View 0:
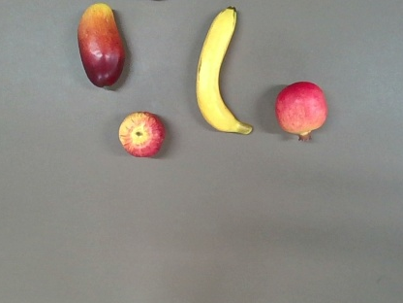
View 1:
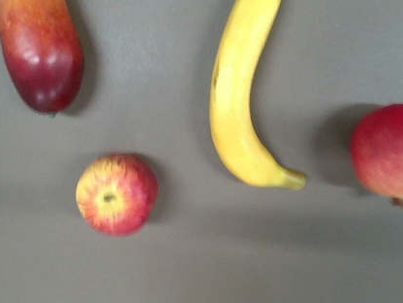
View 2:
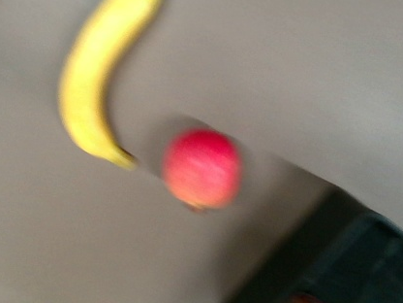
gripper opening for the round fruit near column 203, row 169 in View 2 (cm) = 7.7
